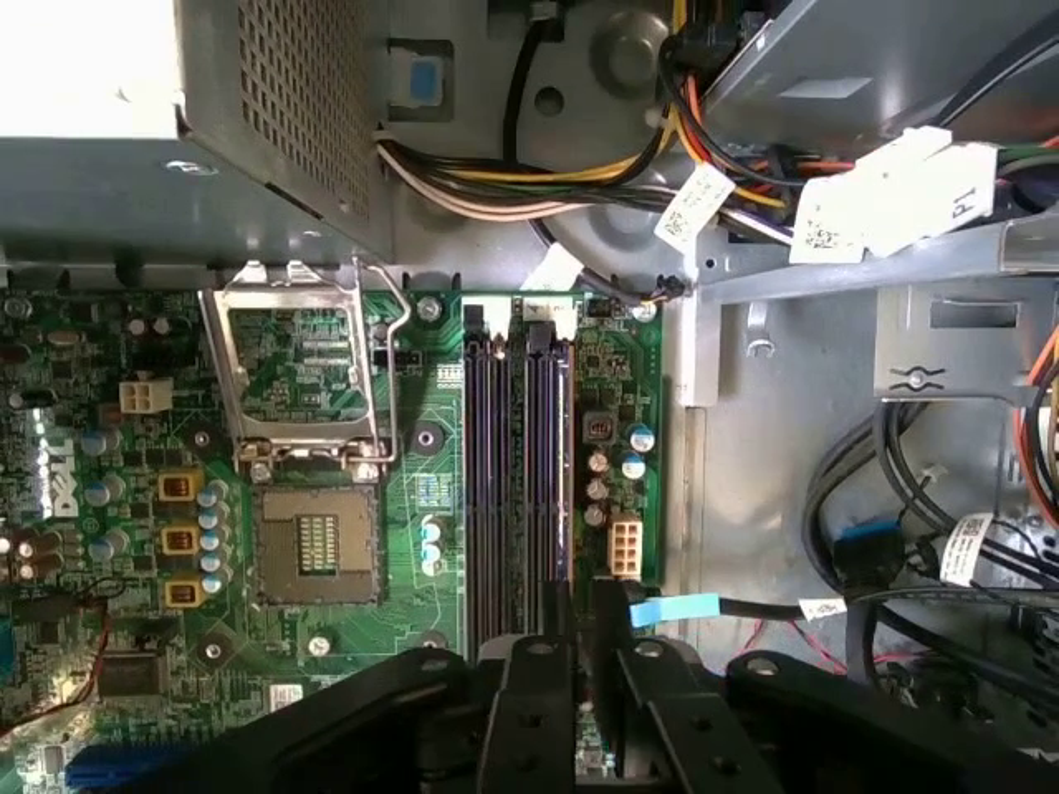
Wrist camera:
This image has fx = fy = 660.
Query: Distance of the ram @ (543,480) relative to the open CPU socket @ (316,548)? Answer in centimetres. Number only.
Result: 8.1
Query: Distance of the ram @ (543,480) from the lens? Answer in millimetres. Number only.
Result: 219
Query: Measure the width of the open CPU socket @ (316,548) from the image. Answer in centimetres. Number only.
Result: 4.1
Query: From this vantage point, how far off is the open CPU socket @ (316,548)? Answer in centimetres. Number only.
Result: 22.3
